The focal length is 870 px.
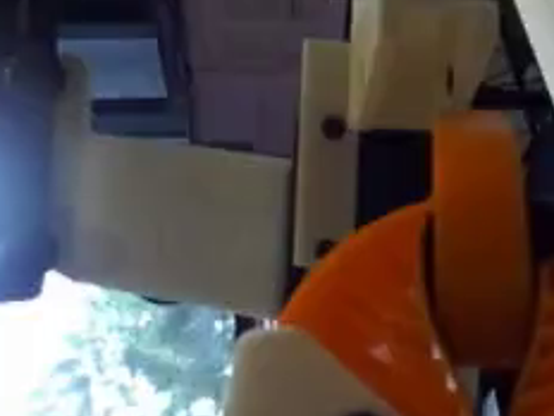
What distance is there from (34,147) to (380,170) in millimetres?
134

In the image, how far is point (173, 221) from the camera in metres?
0.333

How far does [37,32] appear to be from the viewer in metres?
0.341

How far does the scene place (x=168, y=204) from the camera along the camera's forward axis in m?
0.334

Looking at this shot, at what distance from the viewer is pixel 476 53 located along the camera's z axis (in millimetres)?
251

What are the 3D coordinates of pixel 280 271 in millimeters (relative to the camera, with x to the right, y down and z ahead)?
(2, 22, 313)

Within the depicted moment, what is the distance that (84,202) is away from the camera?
1.137 feet

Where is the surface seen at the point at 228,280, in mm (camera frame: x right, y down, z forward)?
(-16, 26, 324)

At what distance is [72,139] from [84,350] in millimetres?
3198

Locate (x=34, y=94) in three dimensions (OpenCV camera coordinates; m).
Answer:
(-0.084, -0.041, 0.341)

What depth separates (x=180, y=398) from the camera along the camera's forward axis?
3408mm

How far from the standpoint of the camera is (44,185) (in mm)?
349

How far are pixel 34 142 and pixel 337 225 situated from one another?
0.405 feet

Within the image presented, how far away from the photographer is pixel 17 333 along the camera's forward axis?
3.427 m

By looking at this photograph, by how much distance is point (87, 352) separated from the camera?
135.26 inches
